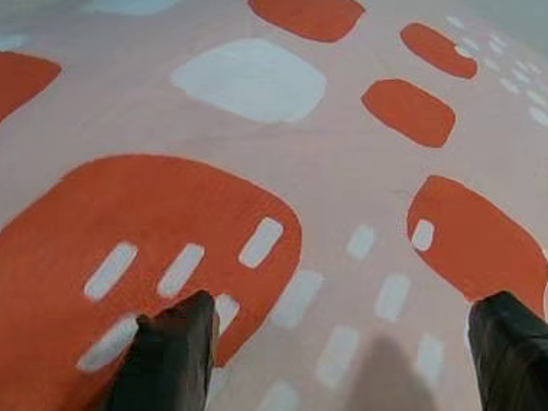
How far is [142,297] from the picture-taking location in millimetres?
122

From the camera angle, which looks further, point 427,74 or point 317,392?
point 427,74

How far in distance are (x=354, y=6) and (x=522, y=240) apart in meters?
0.133

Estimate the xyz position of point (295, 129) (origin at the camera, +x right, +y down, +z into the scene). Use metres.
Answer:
(0.006, -0.022, 0.172)

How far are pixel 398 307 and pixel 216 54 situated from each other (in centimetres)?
9.9

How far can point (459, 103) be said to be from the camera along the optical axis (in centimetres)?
22.6

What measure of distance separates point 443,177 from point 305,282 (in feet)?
0.236

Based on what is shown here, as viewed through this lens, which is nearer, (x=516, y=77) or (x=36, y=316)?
(x=36, y=316)

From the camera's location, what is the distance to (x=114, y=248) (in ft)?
0.418

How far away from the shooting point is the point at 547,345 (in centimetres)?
8.3

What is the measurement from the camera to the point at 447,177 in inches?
7.27

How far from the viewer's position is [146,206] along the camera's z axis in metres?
0.136

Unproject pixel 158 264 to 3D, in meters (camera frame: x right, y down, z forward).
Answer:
(-0.025, 0.013, 0.128)

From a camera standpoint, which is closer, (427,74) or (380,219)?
(380,219)

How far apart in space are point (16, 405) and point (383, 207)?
0.102 meters

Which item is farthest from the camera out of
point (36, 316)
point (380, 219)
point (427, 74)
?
point (427, 74)

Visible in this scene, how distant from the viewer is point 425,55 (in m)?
0.246

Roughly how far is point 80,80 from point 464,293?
116 millimetres

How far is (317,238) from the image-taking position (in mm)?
144

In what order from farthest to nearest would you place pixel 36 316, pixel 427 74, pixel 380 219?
1. pixel 427 74
2. pixel 380 219
3. pixel 36 316

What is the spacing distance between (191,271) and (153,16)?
103mm

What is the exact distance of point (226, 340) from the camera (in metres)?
0.123

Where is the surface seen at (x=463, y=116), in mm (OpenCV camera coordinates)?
(71, -33, 220)
